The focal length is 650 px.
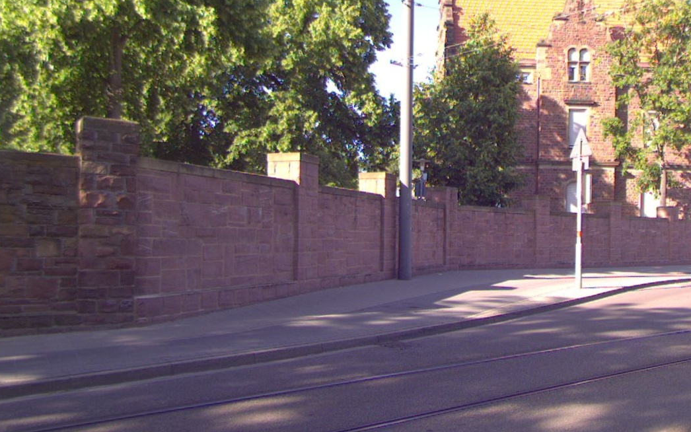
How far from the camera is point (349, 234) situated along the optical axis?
1536cm

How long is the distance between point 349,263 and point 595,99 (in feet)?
108

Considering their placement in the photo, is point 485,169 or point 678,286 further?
point 485,169

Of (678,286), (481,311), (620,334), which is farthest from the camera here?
(678,286)

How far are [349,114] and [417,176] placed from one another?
1262 centimetres

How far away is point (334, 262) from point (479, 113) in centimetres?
1377

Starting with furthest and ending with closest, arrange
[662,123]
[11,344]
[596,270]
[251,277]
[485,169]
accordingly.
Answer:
1. [662,123]
2. [485,169]
3. [596,270]
4. [251,277]
5. [11,344]

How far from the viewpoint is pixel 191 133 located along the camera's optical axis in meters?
39.4

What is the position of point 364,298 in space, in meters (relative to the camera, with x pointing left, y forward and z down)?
(-0.38, 12.22, 1.48)

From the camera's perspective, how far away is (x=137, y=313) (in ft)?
30.9

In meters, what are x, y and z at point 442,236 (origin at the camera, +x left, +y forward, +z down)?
(-3.16, 20.88, 0.64)

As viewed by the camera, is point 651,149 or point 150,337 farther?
point 651,149

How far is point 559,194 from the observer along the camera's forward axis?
42162 mm

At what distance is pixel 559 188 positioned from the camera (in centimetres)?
4222

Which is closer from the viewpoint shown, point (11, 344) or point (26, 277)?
point (11, 344)

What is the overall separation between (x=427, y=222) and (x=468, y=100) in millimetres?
7308

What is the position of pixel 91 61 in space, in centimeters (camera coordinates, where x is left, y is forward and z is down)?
(683, 1859, -402)

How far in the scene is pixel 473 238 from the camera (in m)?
22.0

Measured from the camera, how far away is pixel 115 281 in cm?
932

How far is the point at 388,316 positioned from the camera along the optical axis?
33.1 feet

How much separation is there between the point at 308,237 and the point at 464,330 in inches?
184

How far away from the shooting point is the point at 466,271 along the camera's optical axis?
18.8 metres

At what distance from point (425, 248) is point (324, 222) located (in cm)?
640
